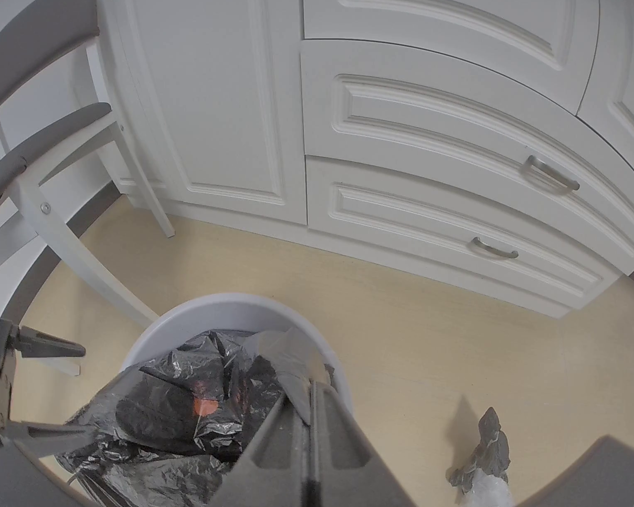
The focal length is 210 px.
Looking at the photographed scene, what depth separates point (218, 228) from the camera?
631mm

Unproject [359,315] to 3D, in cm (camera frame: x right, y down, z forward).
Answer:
(9.5, 13.4, 45.3)

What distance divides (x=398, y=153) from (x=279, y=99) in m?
0.206

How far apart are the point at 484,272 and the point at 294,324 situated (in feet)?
1.521

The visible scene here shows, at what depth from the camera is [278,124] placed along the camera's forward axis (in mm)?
342

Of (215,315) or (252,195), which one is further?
(252,195)

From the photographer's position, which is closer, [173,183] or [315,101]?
[315,101]

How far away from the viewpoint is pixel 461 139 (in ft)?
0.847

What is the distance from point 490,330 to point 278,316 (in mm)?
527

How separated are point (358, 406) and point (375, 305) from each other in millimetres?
220

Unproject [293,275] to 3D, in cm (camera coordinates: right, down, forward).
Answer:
(-5.8, 5.4, 51.9)

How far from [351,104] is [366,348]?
16.85 inches

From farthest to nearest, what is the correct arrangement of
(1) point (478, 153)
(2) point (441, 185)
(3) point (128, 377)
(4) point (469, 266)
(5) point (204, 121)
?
(4) point (469, 266)
(5) point (204, 121)
(2) point (441, 185)
(1) point (478, 153)
(3) point (128, 377)

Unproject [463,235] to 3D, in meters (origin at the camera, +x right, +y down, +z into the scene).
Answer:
(0.287, -0.039, 0.379)

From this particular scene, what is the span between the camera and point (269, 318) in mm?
211

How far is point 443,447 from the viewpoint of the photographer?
268mm

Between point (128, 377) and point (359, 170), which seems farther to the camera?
point (359, 170)

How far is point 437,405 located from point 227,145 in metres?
0.665

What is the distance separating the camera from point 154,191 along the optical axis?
0.584 m

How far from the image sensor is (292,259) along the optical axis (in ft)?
1.814

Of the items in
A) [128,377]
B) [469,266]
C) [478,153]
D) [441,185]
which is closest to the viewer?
[128,377]

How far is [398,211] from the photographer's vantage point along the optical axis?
39.6cm

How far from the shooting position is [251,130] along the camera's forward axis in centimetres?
36.2
